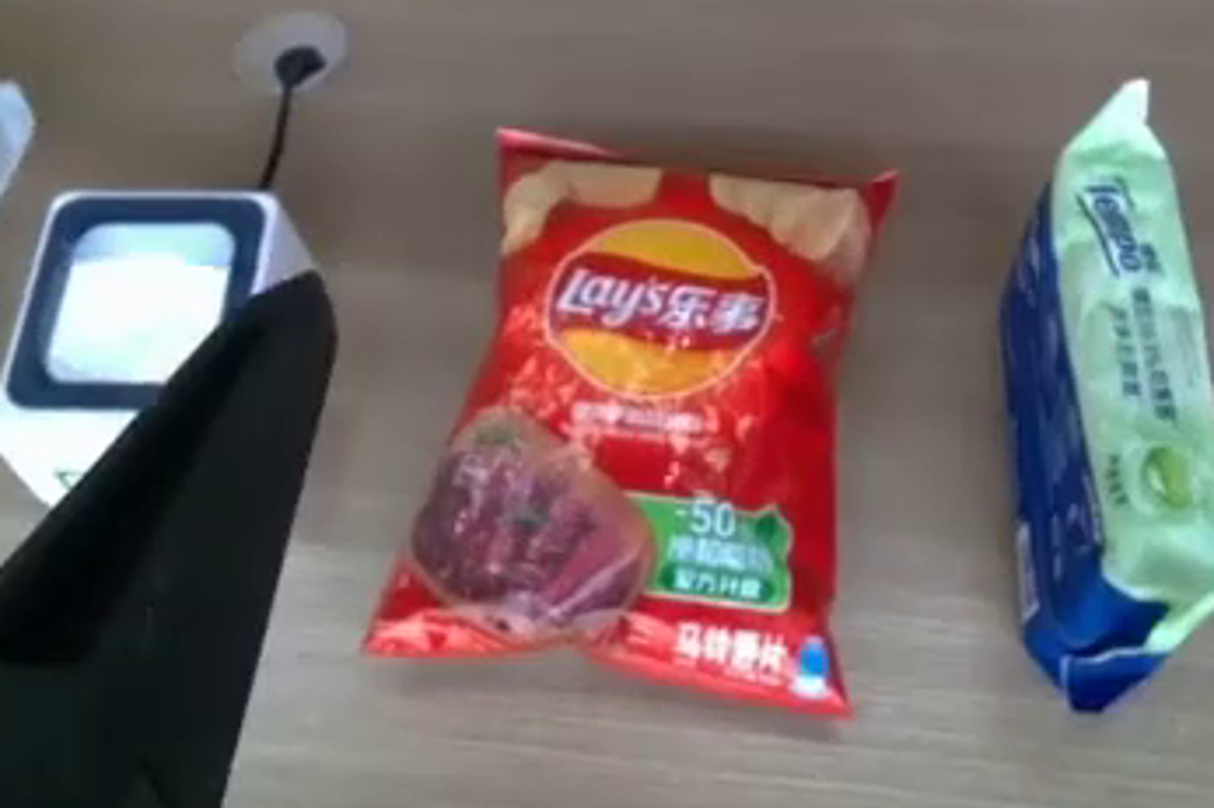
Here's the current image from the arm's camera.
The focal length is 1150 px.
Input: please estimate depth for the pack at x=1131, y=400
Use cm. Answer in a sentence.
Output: The distance from the camera to the pack at x=1131, y=400 is 36.0 cm.
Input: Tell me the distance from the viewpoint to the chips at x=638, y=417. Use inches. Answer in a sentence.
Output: From the lens, the chips at x=638, y=417 is about 15.8 in away.
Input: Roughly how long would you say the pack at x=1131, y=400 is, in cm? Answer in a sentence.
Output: Judging from the image, the pack at x=1131, y=400 is about 20.6 cm long.
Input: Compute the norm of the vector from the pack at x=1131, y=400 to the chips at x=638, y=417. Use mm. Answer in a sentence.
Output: The vector from the pack at x=1131, y=400 to the chips at x=638, y=417 has a length of 162 mm.
